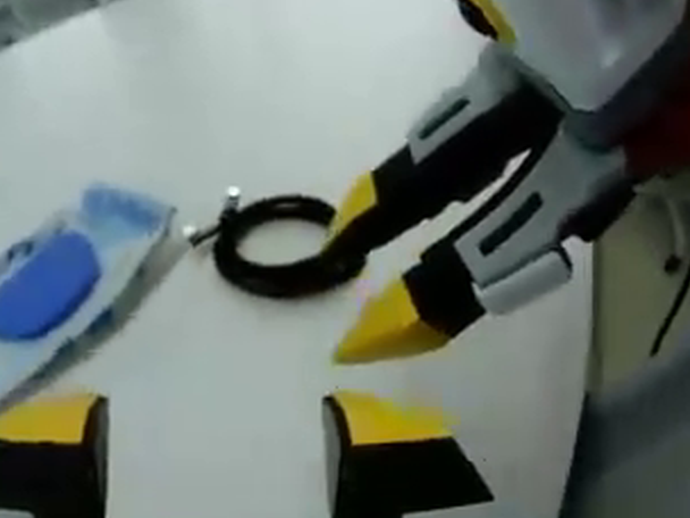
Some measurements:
What's the z-distance of the spot at pixel (323, 69) from the camera? No need to be exact.
Answer:
About 25 inches
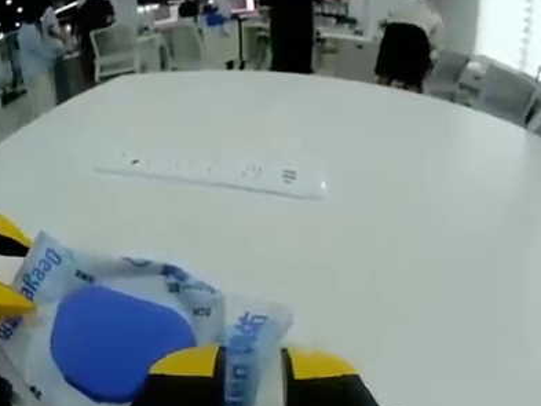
What's the z-distance of the spot at pixel (88, 84) from the camera? No need to be exact.
Answer:
About 95 inches
